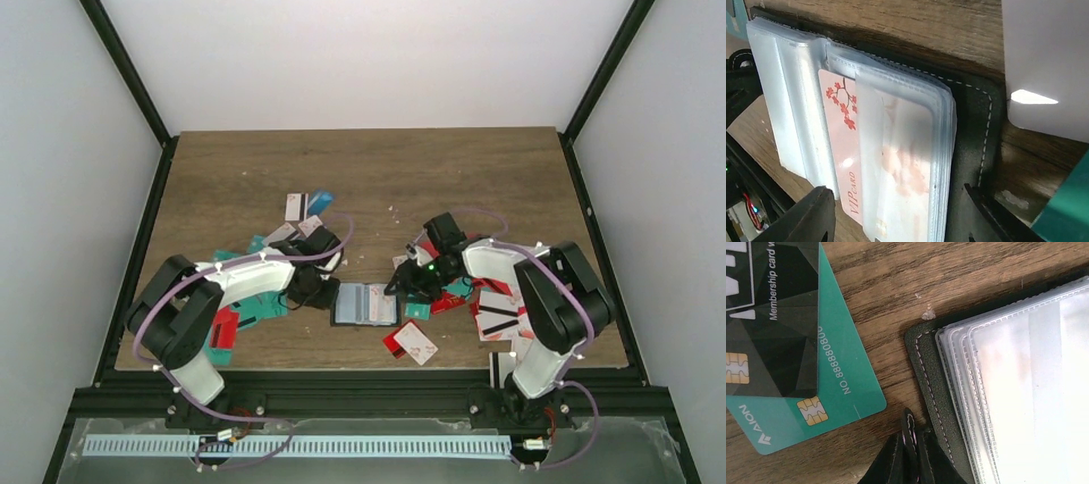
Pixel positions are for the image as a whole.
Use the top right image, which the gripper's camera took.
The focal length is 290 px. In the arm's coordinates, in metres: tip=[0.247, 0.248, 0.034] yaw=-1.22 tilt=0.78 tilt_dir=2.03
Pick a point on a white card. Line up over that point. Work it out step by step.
White card: at (1065, 17)
Where the gripper would land: (918, 187)
Offset right in the picture ≈ 0.029 m
Offset up in the picture ≈ 0.061 m
Picture right, in the arm's axes = (cos(yaw), sin(yaw)) = (cos(-1.22), sin(-1.22)) = (0.344, -0.939)
Picture up, in the arm's axes = (-sin(yaw), cos(yaw)) = (0.939, 0.344)
Move = offset right * picture right + offset up * picture up = 0.029 * (0.344, -0.939) + 0.061 * (0.939, 0.344) = (0.067, -0.006) m
Goal = tip + move = (0.247, 0.248) + (0.067, -0.006) = (0.314, 0.242) m
Distance to move = sqrt(0.067^2 + (-0.006)^2) = 0.067 m
Already lined up (within 0.02 m)? 0.067 >= 0.02, so no
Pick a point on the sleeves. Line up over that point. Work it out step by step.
Sleeves: at (910, 167)
Where the gripper would land: (918, 187)
Offset right in the picture ≈ -0.003 m
Offset up in the picture ≈ 0.006 m
Picture right, in the arm's axes = (cos(yaw), sin(yaw)) = (cos(-1.22), sin(-1.22)) = (0.344, -0.939)
Picture up, in the arm's axes = (-sin(yaw), cos(yaw)) = (0.939, 0.344)
Move = offset right * picture right + offset up * picture up = -0.003 * (0.344, -0.939) + 0.006 * (0.939, 0.344) = (0.005, 0.005) m
Goal = tip + move = (0.247, 0.248) + (0.005, 0.005) = (0.252, 0.253) m
Distance to move = sqrt(0.005^2 + 0.005^2) = 0.007 m
Already lined up (within 0.02 m)? 0.007 < 0.02, so yes
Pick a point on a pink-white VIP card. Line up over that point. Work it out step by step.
Pink-white VIP card: at (837, 136)
Where the gripper would land: (918, 187)
Offset right in the picture ≈ -0.045 m
Offset up in the picture ≈ -0.001 m
Picture right, in the arm's axes = (cos(yaw), sin(yaw)) = (cos(-1.22), sin(-1.22)) = (0.344, -0.939)
Picture up, in the arm's axes = (-sin(yaw), cos(yaw)) = (0.939, 0.344)
Move = offset right * picture right + offset up * picture up = -0.045 * (0.344, -0.939) + (-0.001) * (0.939, 0.344) = (-0.016, 0.042) m
Goal = tip + move = (0.247, 0.248) + (-0.016, 0.042) = (0.231, 0.290) m
Distance to move = sqrt((-0.016)^2 + 0.042^2) = 0.045 m
Already lined up (within 0.02 m)? 0.045 >= 0.02, so no
